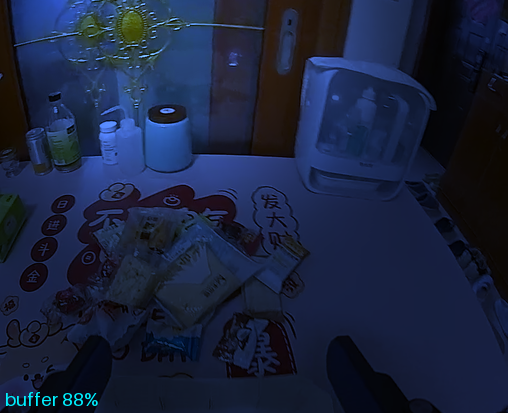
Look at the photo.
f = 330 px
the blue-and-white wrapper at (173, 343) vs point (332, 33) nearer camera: the blue-and-white wrapper at (173, 343)
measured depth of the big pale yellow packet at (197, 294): 444 millimeters
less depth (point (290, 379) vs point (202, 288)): point (290, 379)
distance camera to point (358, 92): 639 millimeters
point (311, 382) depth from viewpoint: 329 millimeters
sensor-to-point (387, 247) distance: 639 millimeters
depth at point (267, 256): 557 millimeters
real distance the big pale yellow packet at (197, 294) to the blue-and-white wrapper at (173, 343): 77 millimeters
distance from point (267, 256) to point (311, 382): 258 millimeters
